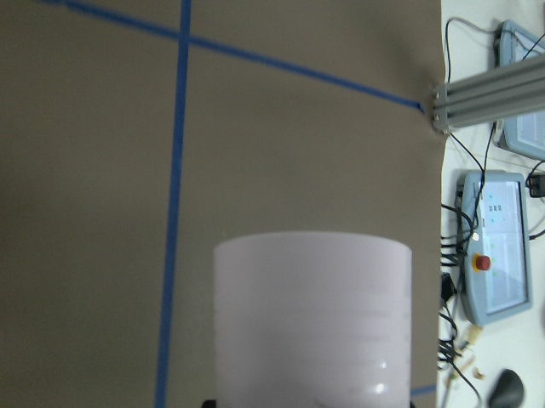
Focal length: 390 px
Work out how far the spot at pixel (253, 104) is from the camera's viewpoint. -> I'd say 41.1 cm.
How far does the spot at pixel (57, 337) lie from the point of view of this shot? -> The depth is 30.6 cm.
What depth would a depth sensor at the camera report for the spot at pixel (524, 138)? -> Approximately 86.7 cm.
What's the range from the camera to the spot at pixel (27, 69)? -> Roughly 30.3 cm from the viewpoint.
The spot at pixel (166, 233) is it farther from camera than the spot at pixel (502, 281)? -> No.
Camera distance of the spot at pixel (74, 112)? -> About 32.0 cm from the camera.
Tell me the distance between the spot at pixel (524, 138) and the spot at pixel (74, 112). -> Looks like 90.4 cm.
